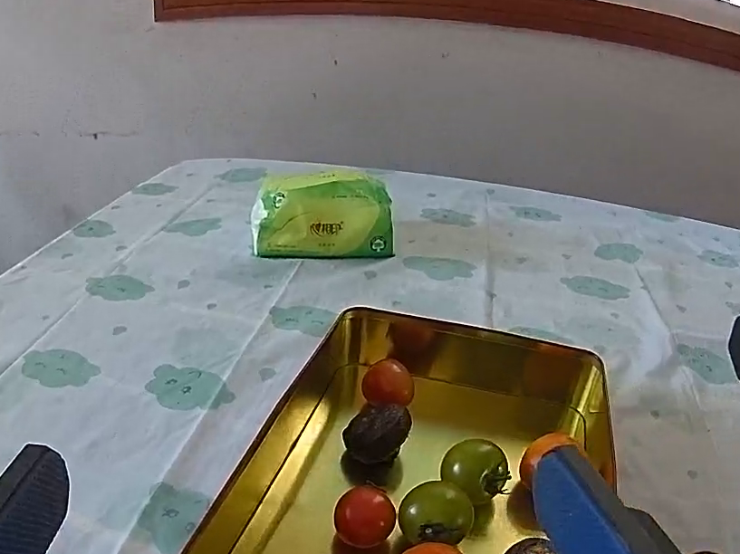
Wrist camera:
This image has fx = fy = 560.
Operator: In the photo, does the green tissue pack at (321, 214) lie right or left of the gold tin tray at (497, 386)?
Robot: left
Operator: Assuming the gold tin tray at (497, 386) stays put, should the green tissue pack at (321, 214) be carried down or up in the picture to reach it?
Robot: down
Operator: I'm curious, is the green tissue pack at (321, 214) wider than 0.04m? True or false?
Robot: true
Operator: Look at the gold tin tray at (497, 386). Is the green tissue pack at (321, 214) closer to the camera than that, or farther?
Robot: farther
